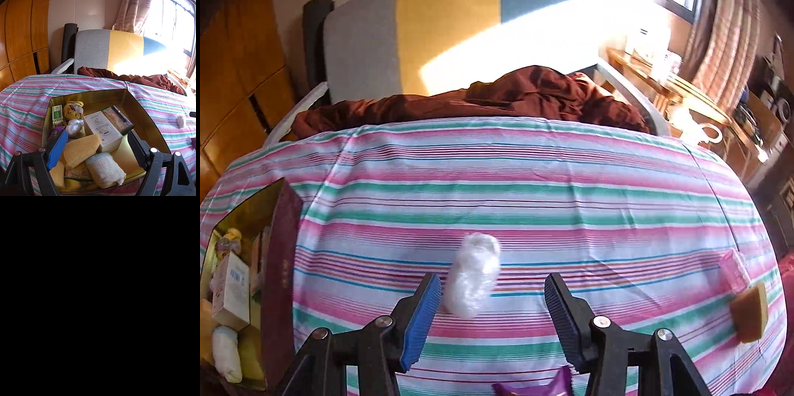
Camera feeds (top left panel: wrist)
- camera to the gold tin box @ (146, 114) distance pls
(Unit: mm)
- It's 240mm away.
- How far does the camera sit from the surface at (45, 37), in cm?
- Close to 97cm.
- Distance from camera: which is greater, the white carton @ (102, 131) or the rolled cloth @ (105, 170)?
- The white carton is deeper.
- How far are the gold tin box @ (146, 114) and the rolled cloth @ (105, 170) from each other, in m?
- About 0.19m, straight-line.
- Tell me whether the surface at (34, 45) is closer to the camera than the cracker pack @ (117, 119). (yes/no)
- No
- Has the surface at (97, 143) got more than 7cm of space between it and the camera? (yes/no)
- Yes
